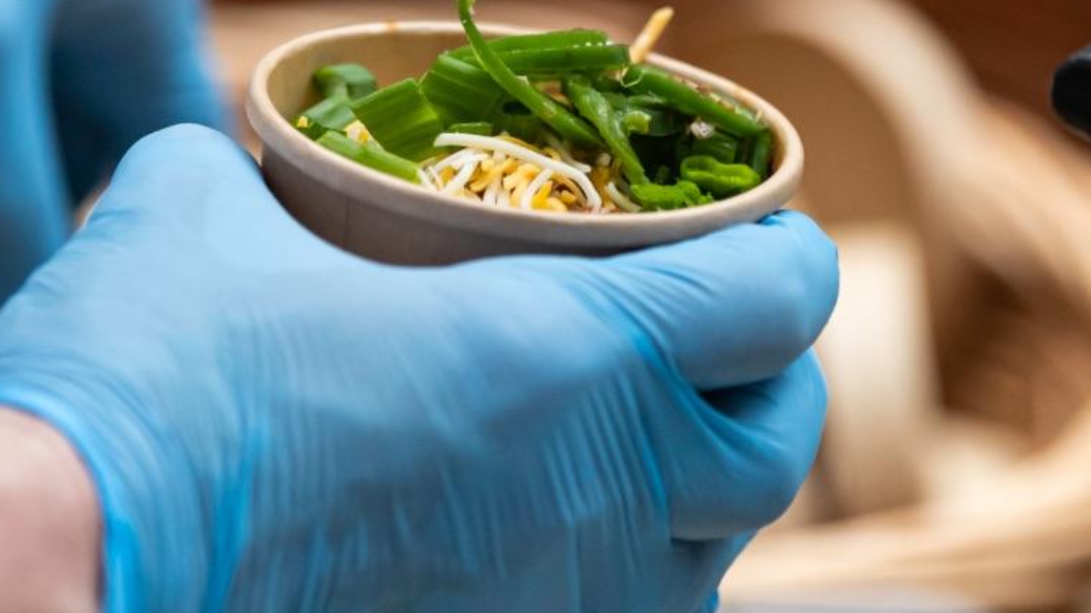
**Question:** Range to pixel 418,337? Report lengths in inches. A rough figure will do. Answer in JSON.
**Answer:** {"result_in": 20}

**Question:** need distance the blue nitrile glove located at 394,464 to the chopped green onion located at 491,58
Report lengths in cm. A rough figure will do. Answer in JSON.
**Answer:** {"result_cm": 7}

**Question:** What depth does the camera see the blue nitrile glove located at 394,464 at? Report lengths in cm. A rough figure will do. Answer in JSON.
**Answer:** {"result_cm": 50}

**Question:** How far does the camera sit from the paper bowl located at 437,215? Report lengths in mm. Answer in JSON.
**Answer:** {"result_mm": 495}

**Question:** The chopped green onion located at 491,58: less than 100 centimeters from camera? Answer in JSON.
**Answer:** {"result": true}

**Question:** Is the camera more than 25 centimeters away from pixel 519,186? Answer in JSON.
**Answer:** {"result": true}

